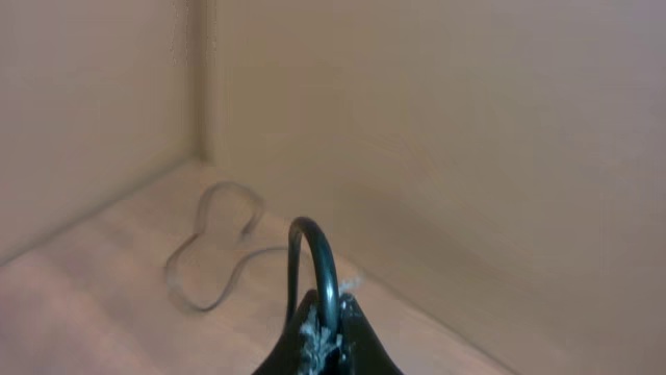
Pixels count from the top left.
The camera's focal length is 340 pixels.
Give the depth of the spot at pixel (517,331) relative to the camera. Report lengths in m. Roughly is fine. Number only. 0.60
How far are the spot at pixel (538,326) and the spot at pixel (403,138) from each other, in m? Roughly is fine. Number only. 0.40
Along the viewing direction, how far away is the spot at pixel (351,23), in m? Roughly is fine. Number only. 0.47
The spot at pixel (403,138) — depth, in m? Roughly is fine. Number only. 0.52
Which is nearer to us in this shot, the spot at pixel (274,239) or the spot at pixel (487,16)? spot at pixel (487,16)
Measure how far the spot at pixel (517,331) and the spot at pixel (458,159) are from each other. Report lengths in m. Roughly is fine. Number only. 0.35
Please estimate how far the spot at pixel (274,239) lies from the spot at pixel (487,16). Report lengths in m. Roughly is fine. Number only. 0.57
